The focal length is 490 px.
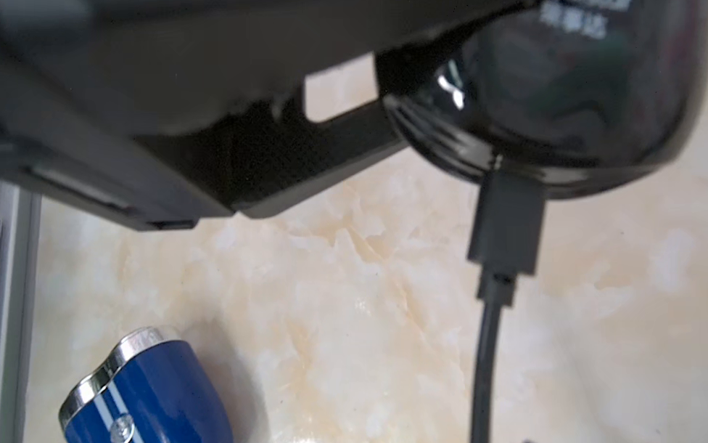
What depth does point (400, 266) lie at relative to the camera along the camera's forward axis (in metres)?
0.221

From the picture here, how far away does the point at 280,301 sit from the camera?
9.38 inches

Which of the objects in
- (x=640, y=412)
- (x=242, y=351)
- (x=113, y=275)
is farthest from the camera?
(x=113, y=275)

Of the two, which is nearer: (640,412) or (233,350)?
(640,412)

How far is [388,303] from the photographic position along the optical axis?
0.217 m

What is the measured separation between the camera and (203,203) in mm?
91

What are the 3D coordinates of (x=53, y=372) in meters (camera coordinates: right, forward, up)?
(-0.150, 0.274, -0.071)

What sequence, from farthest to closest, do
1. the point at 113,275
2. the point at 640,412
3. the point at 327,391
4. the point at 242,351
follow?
the point at 113,275 > the point at 242,351 > the point at 327,391 > the point at 640,412

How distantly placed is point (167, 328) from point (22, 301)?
0.101m

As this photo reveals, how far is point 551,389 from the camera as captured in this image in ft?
0.587

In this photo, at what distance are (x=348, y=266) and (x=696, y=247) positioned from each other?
0.148 meters

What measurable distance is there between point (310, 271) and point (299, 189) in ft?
0.468

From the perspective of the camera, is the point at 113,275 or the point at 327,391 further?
the point at 113,275

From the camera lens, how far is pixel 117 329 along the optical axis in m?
0.268

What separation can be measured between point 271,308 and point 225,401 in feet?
0.139

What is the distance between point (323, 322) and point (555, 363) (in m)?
0.101

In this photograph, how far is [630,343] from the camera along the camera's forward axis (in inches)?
6.84

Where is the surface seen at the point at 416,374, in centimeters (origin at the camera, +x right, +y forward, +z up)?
(2.7, 20.1, -5.8)

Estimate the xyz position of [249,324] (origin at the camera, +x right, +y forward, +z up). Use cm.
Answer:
(-4.7, 24.0, -4.5)

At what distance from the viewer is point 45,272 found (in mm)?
304

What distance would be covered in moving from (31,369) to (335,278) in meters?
0.171

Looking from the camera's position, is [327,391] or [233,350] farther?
[233,350]

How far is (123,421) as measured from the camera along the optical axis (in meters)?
0.207
